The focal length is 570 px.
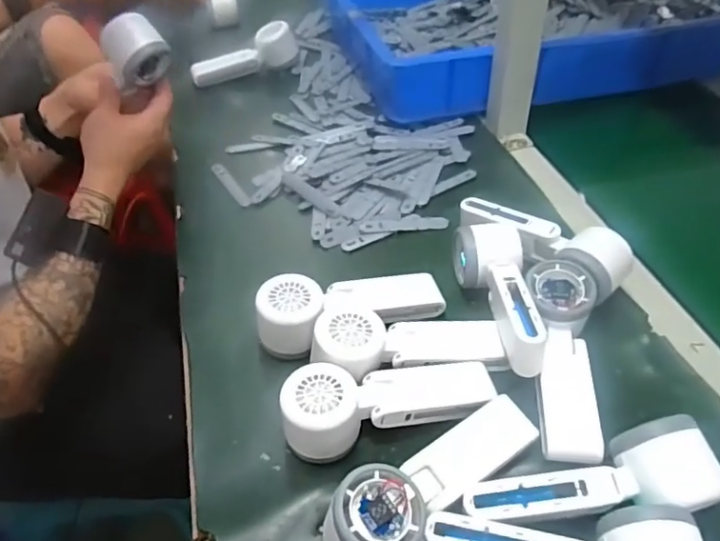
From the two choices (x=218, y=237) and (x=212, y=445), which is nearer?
(x=212, y=445)

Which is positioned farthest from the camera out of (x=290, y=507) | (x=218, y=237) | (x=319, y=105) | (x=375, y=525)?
(x=319, y=105)

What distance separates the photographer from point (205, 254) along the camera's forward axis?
23.64 inches

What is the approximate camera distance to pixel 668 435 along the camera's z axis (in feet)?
1.226

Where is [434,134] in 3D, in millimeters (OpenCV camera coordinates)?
(96, -174, 727)

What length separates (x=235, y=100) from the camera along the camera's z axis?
0.842m

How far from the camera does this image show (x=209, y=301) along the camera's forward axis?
55.6 cm

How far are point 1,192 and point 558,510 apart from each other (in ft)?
2.073

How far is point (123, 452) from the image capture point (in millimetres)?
718

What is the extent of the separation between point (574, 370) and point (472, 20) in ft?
2.032

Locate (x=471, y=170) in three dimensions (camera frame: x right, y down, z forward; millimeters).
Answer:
(133, -118, 674)

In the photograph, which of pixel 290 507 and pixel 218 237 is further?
pixel 218 237

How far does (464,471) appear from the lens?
1.293ft

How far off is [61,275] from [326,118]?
38.8 cm

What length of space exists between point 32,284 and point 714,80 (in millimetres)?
914

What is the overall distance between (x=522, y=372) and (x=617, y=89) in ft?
1.850

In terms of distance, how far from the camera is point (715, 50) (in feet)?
2.566

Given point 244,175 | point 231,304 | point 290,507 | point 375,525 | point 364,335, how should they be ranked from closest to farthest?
point 375,525 → point 290,507 → point 364,335 → point 231,304 → point 244,175

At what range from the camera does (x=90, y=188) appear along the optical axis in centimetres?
58.9

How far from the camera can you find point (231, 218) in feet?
2.095

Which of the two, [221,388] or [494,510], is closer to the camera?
[494,510]

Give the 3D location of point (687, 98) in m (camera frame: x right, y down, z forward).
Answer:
(0.476, -0.250, 0.827)

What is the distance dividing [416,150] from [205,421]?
16.34 inches
